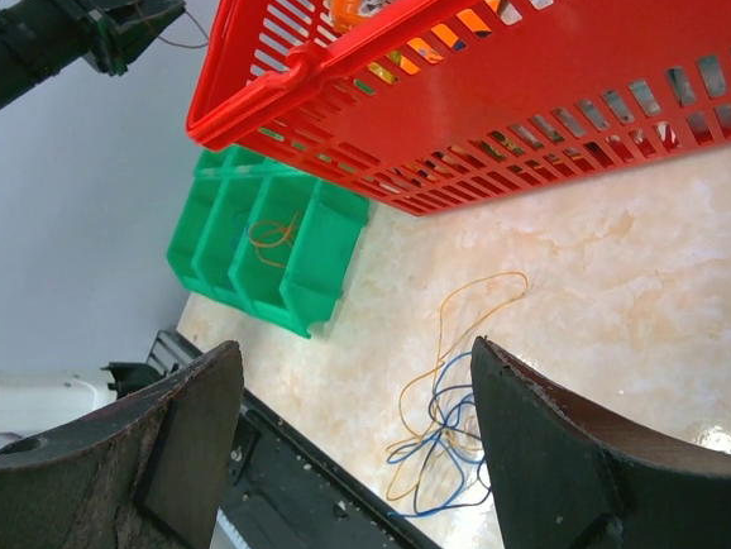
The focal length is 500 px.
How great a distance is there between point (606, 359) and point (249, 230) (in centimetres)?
41.3

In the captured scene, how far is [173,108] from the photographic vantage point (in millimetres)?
840

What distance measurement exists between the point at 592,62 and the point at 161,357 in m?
0.800

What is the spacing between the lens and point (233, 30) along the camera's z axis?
400 millimetres

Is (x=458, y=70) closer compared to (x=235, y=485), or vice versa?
(x=458, y=70)

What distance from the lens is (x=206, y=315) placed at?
0.790 meters

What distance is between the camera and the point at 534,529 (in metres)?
0.094

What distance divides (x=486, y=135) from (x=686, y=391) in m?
0.205

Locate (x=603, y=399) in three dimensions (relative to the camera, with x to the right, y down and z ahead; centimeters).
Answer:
(16.1, 8.4, 33.0)

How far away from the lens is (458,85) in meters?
0.287

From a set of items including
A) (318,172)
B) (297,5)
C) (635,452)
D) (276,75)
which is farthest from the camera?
(297,5)

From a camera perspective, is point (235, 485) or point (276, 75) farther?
point (235, 485)

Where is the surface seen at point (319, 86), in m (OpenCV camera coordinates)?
(-0.026, -0.107, 0.283)

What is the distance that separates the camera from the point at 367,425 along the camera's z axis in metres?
0.474

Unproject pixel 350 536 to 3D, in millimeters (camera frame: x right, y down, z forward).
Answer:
(-13, 236, 438)

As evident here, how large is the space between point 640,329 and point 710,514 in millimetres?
317

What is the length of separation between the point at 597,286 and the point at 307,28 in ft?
1.094

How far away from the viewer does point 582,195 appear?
39.0cm

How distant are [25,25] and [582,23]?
0.440m

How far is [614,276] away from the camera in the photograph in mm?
352

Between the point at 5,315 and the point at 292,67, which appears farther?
the point at 5,315

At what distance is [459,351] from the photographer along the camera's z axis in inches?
16.79

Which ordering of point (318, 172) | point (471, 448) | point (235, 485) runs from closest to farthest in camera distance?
point (471, 448), point (318, 172), point (235, 485)
